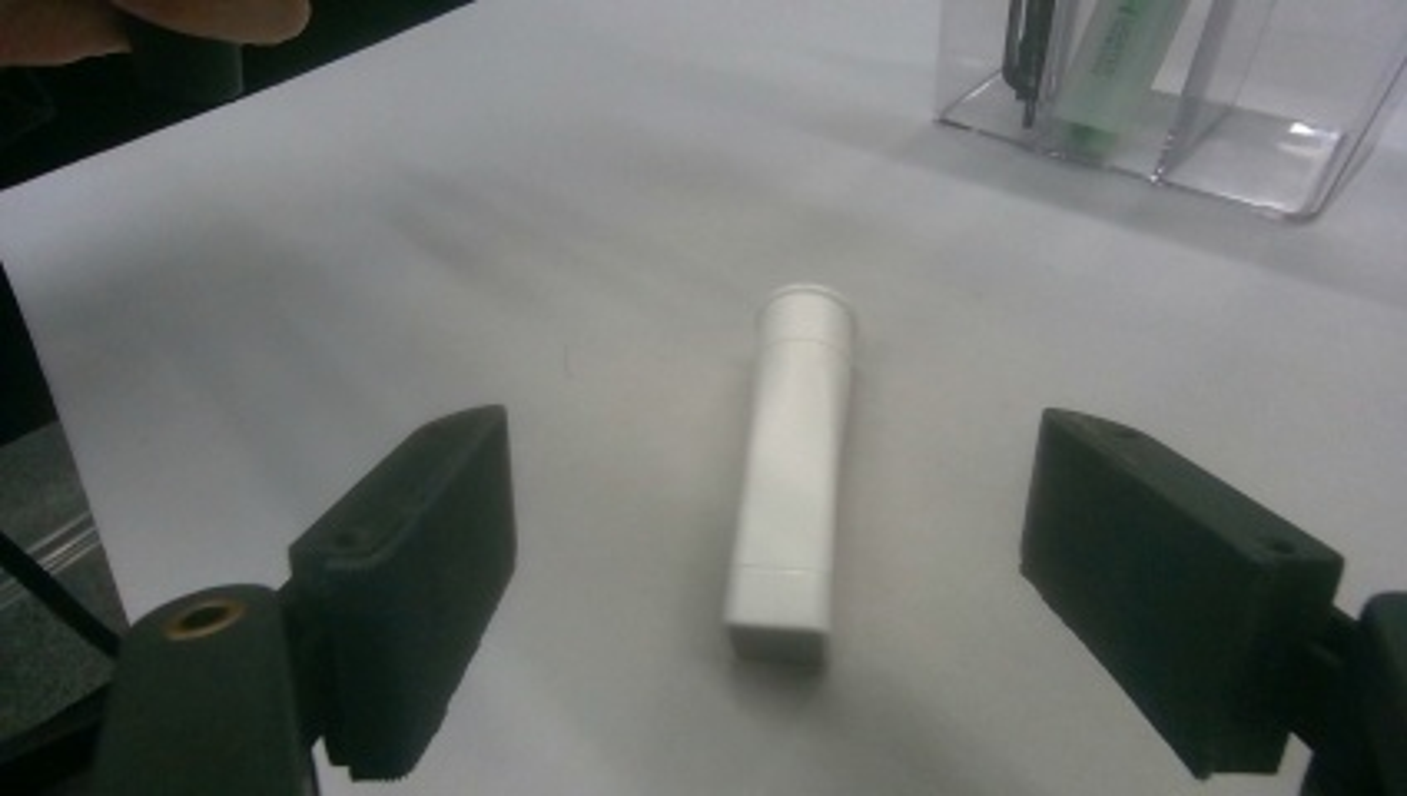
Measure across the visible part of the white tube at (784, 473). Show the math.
Physical size ≈ 2.0 cm
Opposite edges: (743, 470), (839, 479)
Apparent size = sqrt((839 - 743)^2 + (479 - 470)^2) = 96 px
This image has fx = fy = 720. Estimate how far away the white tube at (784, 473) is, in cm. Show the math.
Depth = focal length * physical size / apparent size = 720 * 2.0 / 96 = 15.0 cm
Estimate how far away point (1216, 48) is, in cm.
19.4
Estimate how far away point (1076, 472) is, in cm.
8.6
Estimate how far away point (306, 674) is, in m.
0.06
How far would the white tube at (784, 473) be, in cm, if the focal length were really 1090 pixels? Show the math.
Depth = focal length * physical size / apparent size = 1090 * 2.0 / 96 = 22.7 cm
